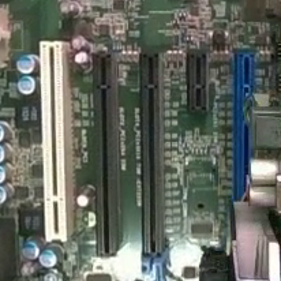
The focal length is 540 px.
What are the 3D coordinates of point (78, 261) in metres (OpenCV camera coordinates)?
(-0.027, 0.055, 0.257)

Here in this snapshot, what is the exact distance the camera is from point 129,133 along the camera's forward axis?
24.5 cm

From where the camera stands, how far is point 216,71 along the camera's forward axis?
0.777 ft

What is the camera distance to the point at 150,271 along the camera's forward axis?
0.253 metres

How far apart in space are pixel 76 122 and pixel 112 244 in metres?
0.058

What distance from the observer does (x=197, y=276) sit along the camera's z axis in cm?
25.0

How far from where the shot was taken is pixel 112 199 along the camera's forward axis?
0.813ft

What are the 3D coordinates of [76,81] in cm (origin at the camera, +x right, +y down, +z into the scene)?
(-2.7, -2.7, 24.5)

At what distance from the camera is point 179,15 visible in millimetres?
236

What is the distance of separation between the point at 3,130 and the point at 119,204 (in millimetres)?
60

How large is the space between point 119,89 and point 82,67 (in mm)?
19

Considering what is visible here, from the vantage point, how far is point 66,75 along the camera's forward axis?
238 mm

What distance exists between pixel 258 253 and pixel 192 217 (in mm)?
117

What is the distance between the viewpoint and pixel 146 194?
0.807ft

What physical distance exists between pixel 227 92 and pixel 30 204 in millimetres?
102

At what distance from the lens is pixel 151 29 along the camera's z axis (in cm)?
23.8

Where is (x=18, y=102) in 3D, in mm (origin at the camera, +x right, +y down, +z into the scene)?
(-53, -17, 249)

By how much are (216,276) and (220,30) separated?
0.127 m
